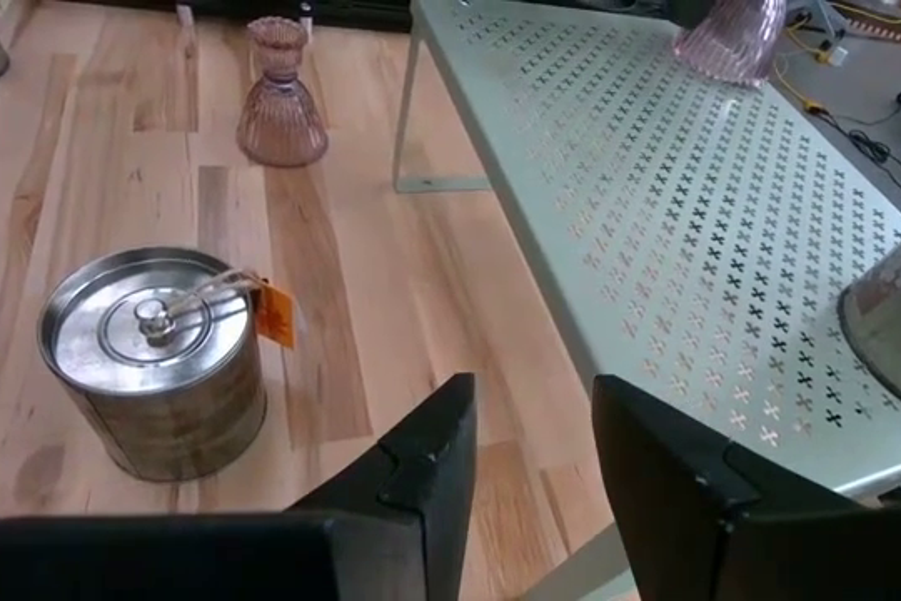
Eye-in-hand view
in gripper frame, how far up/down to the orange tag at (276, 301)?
3.4 centimetres down

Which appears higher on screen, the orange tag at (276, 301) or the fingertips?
the orange tag at (276, 301)

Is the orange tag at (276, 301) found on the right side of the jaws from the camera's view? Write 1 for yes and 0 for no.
0

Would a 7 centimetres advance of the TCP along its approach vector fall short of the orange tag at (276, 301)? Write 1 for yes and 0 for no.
1

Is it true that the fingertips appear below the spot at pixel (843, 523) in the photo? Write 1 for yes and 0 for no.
0

